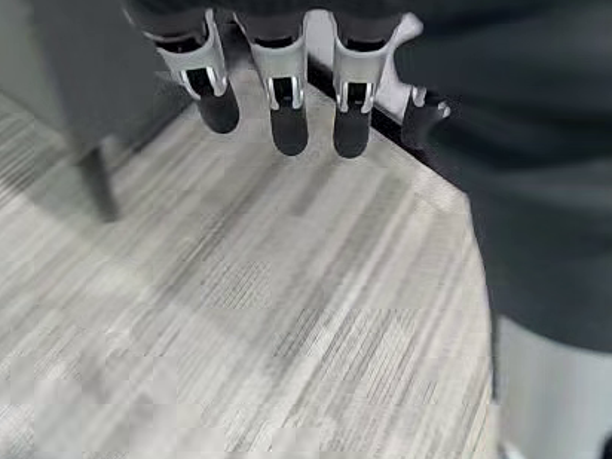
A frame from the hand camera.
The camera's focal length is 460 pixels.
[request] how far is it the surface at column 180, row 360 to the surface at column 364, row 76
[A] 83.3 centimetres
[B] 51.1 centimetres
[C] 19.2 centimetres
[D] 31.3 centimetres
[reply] [B] 51.1 centimetres
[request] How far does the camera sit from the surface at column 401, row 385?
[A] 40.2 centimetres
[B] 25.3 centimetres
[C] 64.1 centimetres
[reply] [C] 64.1 centimetres
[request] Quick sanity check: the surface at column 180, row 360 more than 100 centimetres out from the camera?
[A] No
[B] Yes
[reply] [A] No
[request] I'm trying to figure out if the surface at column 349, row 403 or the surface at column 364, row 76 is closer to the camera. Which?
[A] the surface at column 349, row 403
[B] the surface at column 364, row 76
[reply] [B] the surface at column 364, row 76
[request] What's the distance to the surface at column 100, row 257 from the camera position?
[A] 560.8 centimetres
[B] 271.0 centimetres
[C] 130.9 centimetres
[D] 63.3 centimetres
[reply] [D] 63.3 centimetres
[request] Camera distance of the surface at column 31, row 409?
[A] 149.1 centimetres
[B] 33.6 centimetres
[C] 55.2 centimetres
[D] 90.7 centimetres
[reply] [C] 55.2 centimetres
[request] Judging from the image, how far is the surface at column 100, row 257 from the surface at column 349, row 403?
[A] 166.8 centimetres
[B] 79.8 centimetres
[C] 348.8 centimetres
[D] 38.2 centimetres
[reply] [D] 38.2 centimetres
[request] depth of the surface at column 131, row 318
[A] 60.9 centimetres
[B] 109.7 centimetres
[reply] [A] 60.9 centimetres
